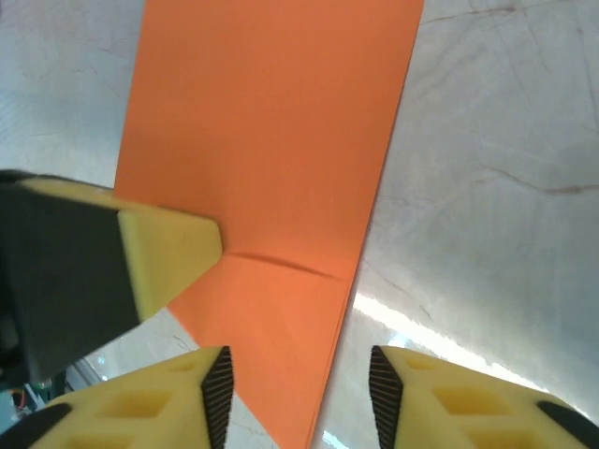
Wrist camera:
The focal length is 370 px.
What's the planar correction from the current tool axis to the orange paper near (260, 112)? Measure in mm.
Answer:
left: 17, up: 46
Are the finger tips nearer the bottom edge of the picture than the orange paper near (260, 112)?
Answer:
yes
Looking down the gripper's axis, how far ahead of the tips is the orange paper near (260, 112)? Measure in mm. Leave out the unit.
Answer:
98
